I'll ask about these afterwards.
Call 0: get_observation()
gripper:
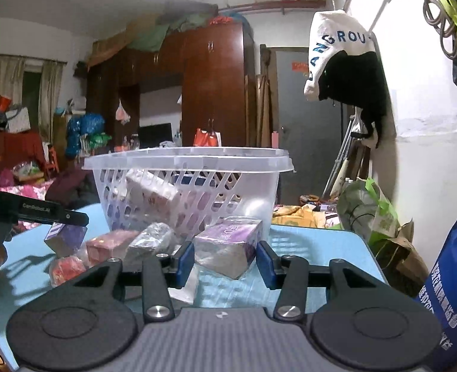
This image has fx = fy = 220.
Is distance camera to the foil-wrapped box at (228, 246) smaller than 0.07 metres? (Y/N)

N.

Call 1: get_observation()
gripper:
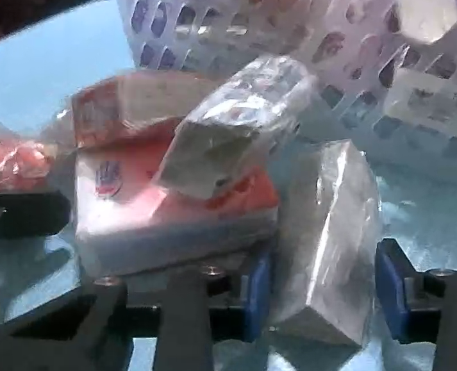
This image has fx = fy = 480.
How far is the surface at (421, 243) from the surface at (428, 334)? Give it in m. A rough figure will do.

Around 0.1 metres.

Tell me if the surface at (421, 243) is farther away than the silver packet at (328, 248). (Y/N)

Y.

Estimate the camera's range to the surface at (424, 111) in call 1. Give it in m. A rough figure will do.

Around 0.2 metres.

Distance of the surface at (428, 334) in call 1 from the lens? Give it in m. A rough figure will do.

Around 0.1 metres.

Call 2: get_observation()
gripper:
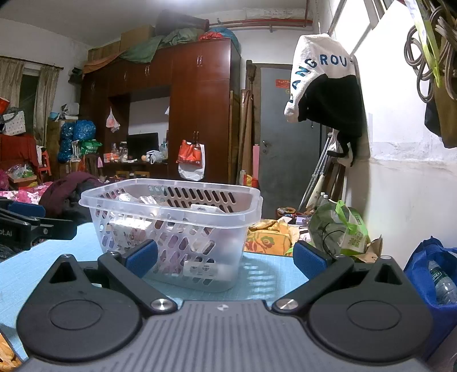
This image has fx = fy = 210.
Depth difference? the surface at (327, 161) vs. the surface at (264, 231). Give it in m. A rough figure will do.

Around 0.6 metres.

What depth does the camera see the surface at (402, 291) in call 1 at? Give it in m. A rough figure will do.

Around 0.1 metres.

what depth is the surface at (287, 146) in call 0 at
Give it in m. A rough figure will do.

Around 2.6 metres.

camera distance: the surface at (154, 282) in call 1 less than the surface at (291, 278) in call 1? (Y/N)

N.

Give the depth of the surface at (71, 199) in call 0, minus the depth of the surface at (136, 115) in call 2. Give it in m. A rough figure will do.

-2.2 metres.

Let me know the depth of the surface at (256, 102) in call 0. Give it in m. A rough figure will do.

Around 2.6 metres.

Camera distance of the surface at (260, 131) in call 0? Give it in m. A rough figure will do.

Around 2.7 metres.

